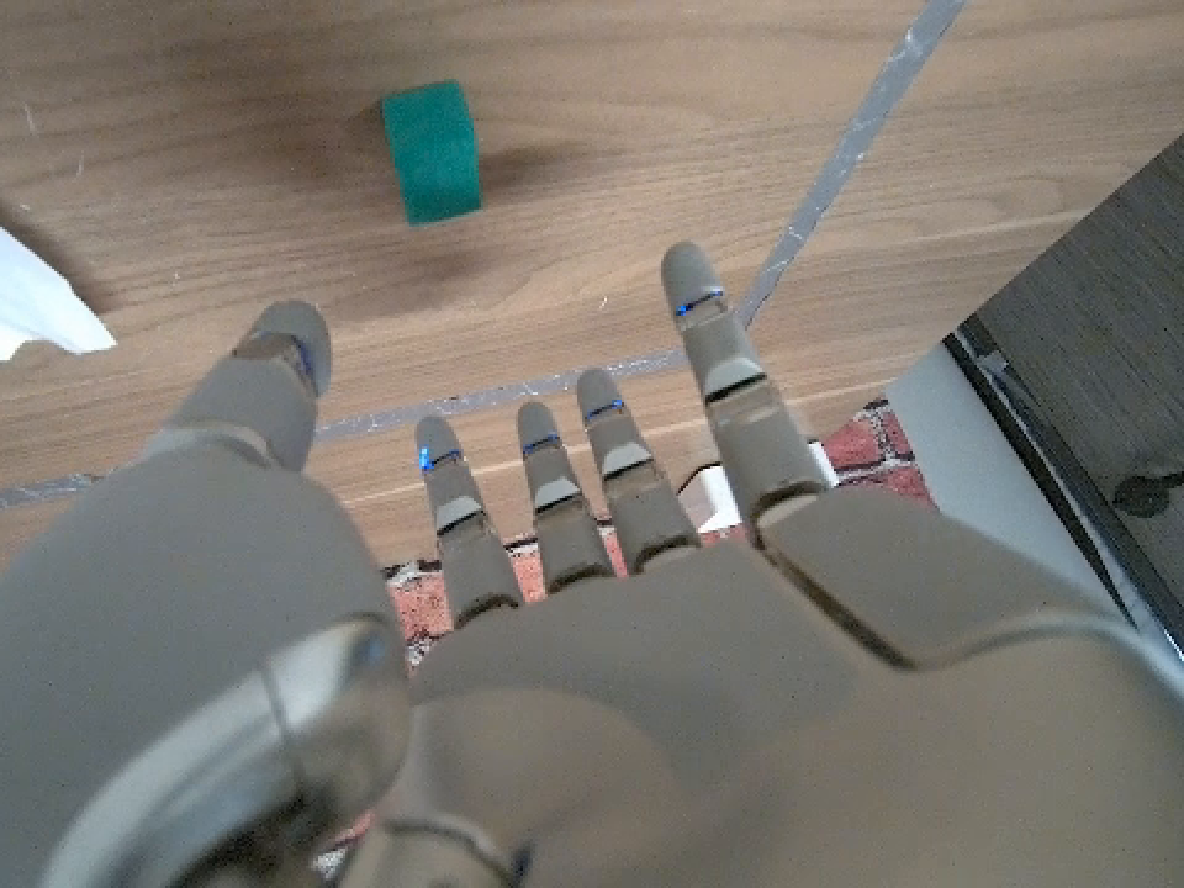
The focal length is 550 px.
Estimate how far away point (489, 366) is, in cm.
30.4
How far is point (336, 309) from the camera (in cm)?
23.9
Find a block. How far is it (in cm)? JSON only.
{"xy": [430, 151], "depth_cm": 16.2}
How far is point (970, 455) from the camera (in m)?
1.396
